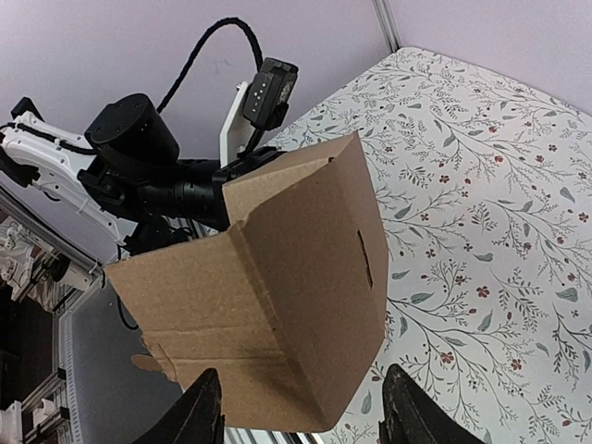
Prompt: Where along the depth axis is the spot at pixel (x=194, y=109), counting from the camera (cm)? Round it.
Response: 65

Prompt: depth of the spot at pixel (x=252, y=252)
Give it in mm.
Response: 94

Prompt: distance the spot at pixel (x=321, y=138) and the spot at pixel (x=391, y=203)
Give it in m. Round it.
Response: 0.24

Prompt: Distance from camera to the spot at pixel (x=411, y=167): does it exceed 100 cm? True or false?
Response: False.

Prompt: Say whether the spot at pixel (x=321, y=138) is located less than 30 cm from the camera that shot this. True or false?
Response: False.

